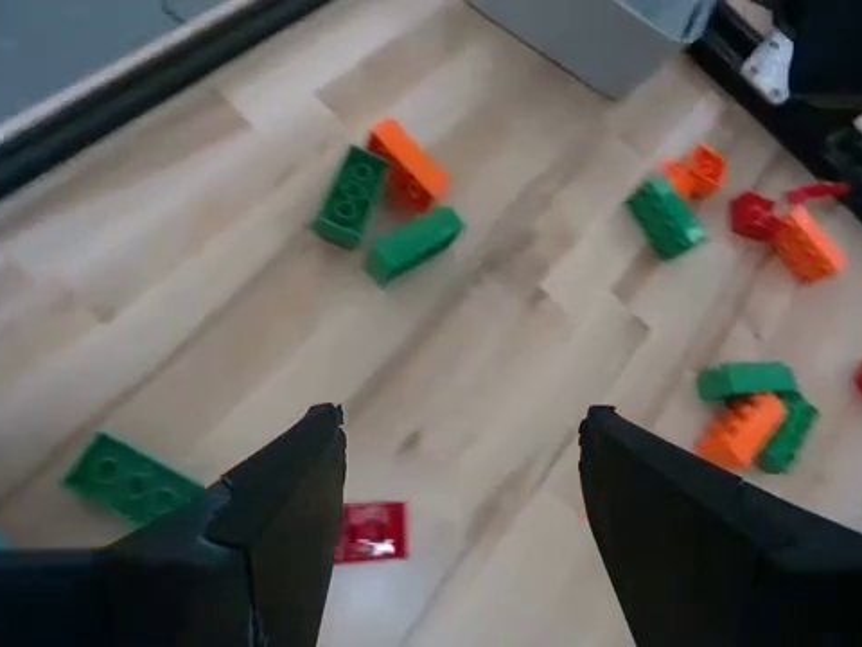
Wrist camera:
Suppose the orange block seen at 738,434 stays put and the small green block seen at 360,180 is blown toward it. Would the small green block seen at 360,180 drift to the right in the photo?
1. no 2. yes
2. yes
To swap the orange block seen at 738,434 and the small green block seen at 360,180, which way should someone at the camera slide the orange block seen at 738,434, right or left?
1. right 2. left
2. left
